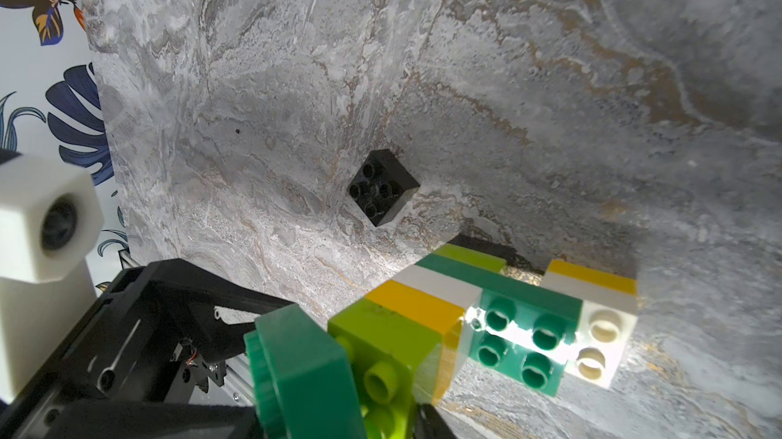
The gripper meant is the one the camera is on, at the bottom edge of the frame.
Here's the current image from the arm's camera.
Input: lateral delta fingertips to the loose black lego brick at (382, 193)
Tell me briefly.
Output: Should be 2.1 centimeters right.
Input: What three-part shift, in the hand's frame, reaches the long dark green brick at (312, 402)? Tell me briefly.
Output: Looks like 0.9 centimeters left, 1.8 centimeters up and 0.8 centimeters back.
Input: From this vantage point, how far off is the loose black lego brick at (382, 193)? Answer in a sentence.
Output: Its depth is about 18.8 centimeters.
Input: image from the wrist: is it up or down to get on the loose black lego brick at (382, 193)
Tell me briefly.
Output: Needs to go up.
